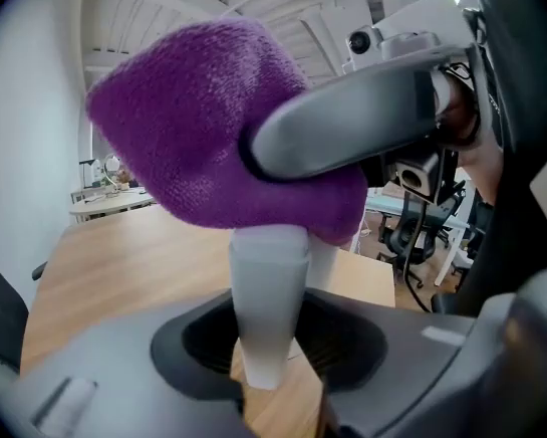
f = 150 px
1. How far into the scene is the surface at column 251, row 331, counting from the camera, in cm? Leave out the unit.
8.3
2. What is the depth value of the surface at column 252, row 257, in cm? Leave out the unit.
6.8
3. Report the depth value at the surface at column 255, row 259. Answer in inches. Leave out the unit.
2.7
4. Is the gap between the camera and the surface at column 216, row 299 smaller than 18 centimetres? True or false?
true
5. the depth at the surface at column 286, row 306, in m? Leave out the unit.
0.075
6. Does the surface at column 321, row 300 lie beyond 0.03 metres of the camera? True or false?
true
